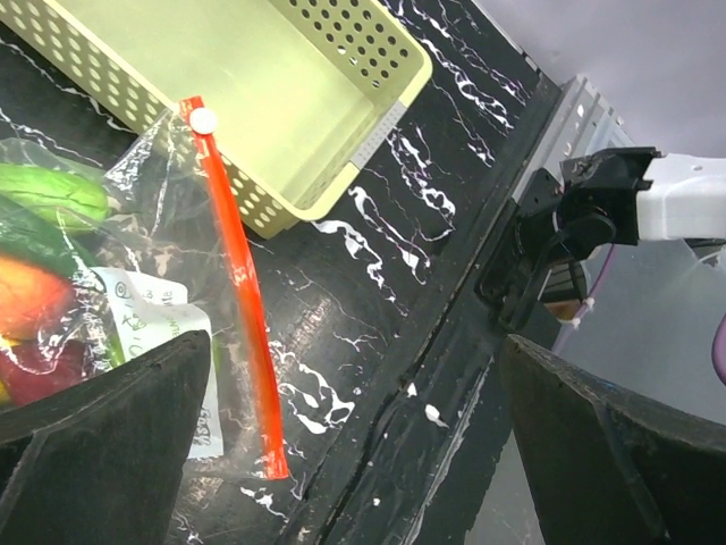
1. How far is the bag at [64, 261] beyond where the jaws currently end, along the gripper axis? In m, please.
~0.095 metres.
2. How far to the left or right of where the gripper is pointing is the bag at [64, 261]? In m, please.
Left: 0.160 metres.
